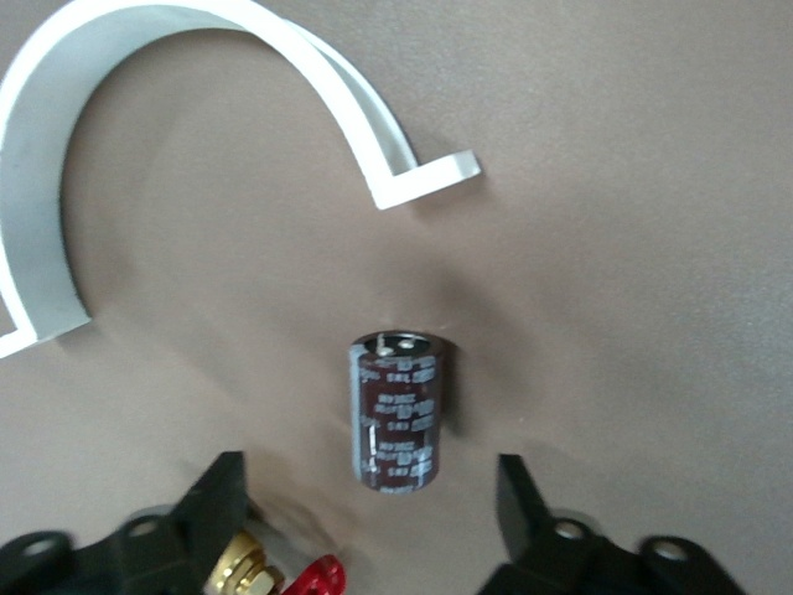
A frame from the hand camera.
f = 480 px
> If the electrolytic capacitor slid steadily rightward across the picture while the white curved clip stayed put, would their side-to-side gap shrink at first?
[a] yes
[b] no
[b] no
> Suppose the white curved clip stays put and the electrolytic capacitor gets nudged toward it. Seen from the camera, does the electrolytic capacitor slide right or left?
[a] left
[b] right
[a] left
> Viewed upside down, would the white curved clip look higher in the photo than the electrolytic capacitor?
[a] no
[b] yes
[a] no
